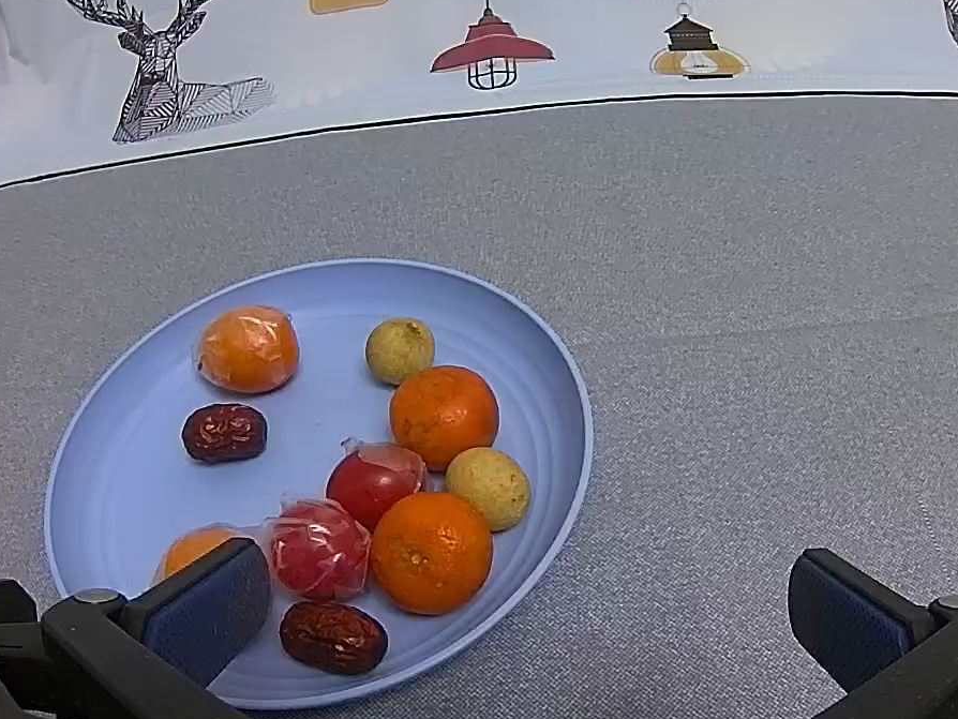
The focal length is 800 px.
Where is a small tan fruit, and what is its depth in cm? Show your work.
Position in the image: (480, 474)
Opposite edges: (458, 455), (524, 514)
Size in pixels = sqrt((524 - 458)^2 + (514 - 455)^2) = 89 px
True size ≈ 2.8 cm
Depth = focal length * true size / size in pixels = 800 * 2.8 / 89 = 25.2 cm
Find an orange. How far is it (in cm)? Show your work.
Position in the image: (432, 545)
Opposite edges: (387, 593), (476, 511)
Size in pixels = sqrt((476 - 387)^2 + (593 - 511)^2) = 121 px
True size ≈ 3.6 cm
Depth = focal length * true size / size in pixels = 800 * 3.6 / 121 = 23.8 cm
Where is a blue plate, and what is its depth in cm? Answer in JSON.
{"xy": [122, 483], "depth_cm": 28.0}
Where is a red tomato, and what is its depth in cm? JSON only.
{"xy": [378, 474], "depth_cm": 24.9}
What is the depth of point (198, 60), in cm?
52.8
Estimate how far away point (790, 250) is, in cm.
36.0
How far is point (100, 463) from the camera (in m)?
0.278
